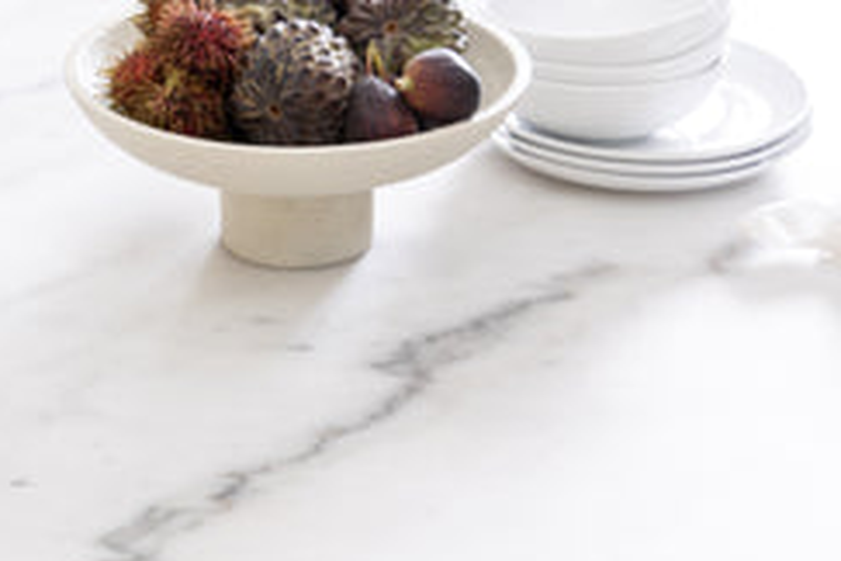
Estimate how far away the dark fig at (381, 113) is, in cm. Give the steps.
Endpoints: (344, 125), (418, 125)
Actual size: about 5.3 cm
Apparent size = 418 - 344 = 74 px
Focal length: about 4390 px
Distance = focal length * actual size / apparent size = 4390 * 5.3 / 74 = 314.4 cm
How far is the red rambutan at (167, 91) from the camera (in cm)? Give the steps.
Endpoints: (110, 68), (227, 131)
Actual size: about 9.5 cm
Apparent size = sqrt((227 - 110)^2 + (131 - 68)^2) = 133 px
Distance = focal length * actual size / apparent size = 4390 * 9.5 / 133 = 313.6 cm
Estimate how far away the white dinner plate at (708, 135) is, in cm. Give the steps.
Endpoints: (506, 148), (805, 84)
Actual size: about 23.7 cm
Apparent size = sqrt((805 - 506)^2 + (148 - 84)^2) = 306 px
Distance = focal length * actual size / apparent size = 4390 * 23.7 / 306 = 340.0 cm
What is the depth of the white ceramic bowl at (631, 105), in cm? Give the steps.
Endpoints: (517, 107), (707, 93)
Actual size: about 14.5 cm
Apparent size = sqrt((707 - 517)^2 + (107 - 93)^2) = 191 px
Distance = focal length * actual size / apparent size = 4390 * 14.5 / 191 = 333.3 cm
